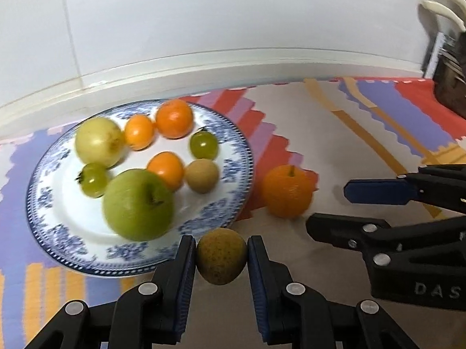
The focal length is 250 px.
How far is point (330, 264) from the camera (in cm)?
15.7
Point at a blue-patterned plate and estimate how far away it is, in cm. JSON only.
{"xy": [240, 164], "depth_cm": 21.2}
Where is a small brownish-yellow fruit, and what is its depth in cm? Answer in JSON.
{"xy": [221, 256], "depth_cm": 10.6}
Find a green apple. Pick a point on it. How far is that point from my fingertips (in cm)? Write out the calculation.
Where the fingertips would meet: pixel (220, 244), depth: about 13.1 cm
Green apple: pixel (138, 205), depth: about 14.3 cm
Ahead = object depth - fingertip depth = 14.3 - 13.1 = 1.2 cm
Right of the fingertips: about -4.9 cm
Down from the fingertips: about -2.0 cm
Total distance = sqrt(ahead^2 + right^2 + down^2) = sqrt(1.2^2 + (-4.9)^2 + (-2.0)^2) = 5.4 cm
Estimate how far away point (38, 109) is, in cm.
24.1
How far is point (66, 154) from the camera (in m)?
0.227
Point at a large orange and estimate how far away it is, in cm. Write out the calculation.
Location: (287, 191)
Edge pixels: (278, 217), (295, 166)
Apparent size = sqrt((295 - 278)^2 + (217 - 166)^2) = 54 px
Physical size: about 3.9 cm
Distance from the camera = focal length * physical size / apparent size = 250 * 3.9 / 54 = 18.1 cm
